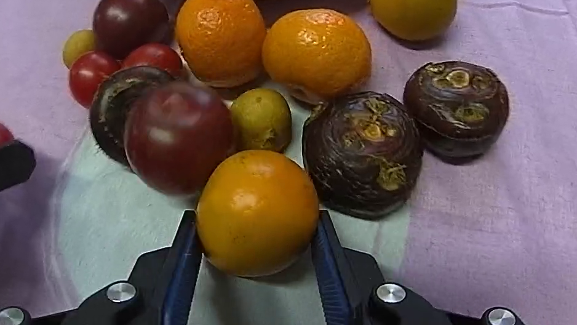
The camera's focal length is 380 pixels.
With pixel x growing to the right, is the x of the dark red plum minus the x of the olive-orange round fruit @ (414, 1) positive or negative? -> negative
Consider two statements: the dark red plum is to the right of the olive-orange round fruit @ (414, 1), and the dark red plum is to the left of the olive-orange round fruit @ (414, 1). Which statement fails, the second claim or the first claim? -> the first claim
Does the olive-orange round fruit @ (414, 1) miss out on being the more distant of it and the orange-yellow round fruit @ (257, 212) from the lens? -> no
